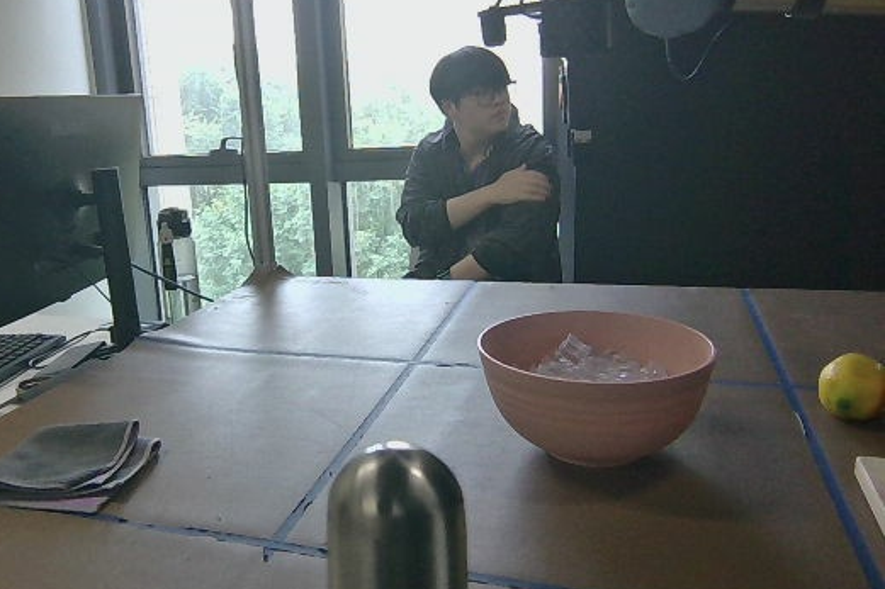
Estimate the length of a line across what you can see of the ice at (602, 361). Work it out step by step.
True size ≈ 9.9 cm
Edges: (554, 353), (664, 372)
Size in the image = √((664 − 554)² + (372 − 353)²) = 112 px
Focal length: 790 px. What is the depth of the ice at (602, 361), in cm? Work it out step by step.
Depth = focal length × true size / size in the image = 790 × 9.9 / 112 = 69.8 cm
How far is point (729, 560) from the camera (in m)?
0.530
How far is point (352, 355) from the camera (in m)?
0.991
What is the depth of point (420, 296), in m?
1.254
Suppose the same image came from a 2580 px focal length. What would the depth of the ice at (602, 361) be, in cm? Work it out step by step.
Depth = focal length × true size / size in the image = 2580 × 9.9 / 112 = 228.1 cm
